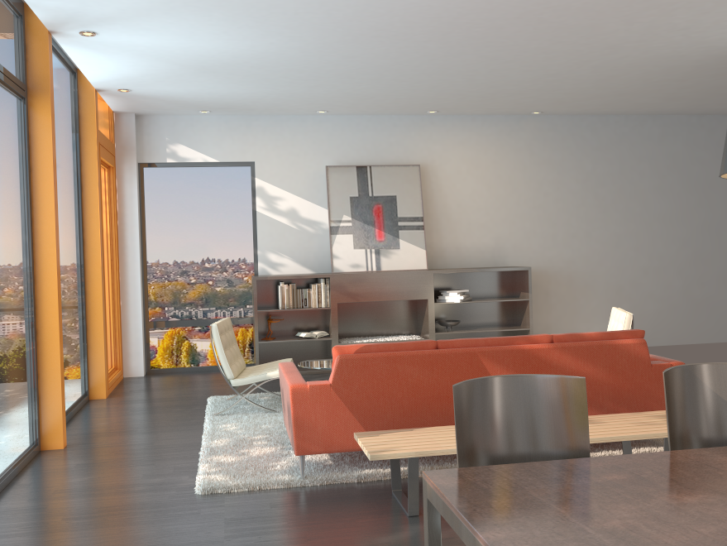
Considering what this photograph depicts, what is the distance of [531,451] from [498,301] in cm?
647

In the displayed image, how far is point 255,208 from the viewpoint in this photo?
9125 millimetres

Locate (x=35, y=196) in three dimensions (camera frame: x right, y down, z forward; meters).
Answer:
(-2.45, -0.57, 5.43)

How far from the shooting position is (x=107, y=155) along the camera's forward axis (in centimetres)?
799

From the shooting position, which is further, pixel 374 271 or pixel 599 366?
pixel 374 271

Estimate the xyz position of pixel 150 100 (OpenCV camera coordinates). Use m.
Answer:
(-2.33, -1.89, 7.98)

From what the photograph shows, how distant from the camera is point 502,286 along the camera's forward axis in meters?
9.53

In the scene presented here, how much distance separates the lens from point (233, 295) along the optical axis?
30.0ft

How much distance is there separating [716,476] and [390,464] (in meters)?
2.34

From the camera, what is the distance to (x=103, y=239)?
8212 millimetres

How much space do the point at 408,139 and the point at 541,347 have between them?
17.3ft

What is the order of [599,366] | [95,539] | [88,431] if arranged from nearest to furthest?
[95,539], [599,366], [88,431]

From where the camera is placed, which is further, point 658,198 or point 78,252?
point 658,198

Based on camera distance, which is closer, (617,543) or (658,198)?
(617,543)

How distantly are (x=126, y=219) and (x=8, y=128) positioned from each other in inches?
146

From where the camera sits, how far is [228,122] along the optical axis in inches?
354

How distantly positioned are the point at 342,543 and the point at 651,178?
803 cm

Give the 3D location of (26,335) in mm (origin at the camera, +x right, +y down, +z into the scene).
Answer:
(-2452, 454, 5285)

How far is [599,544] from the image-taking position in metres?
1.76

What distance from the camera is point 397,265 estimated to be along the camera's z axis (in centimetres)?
906

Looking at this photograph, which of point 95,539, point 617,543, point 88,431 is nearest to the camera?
point 617,543

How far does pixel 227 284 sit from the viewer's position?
9116mm

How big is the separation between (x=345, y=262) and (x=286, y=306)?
95 centimetres
